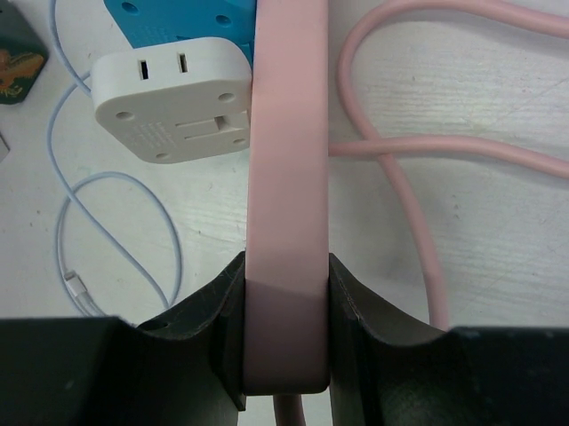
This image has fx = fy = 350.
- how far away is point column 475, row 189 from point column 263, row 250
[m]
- Straight line: 0.119 m.
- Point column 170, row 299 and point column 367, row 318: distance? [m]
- Roughly 0.200 m.
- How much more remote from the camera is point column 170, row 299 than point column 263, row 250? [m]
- Roughly 0.137 m farther from the camera.
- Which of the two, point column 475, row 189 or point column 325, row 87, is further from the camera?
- It would be point column 475, row 189.
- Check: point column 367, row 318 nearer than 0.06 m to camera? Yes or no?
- No
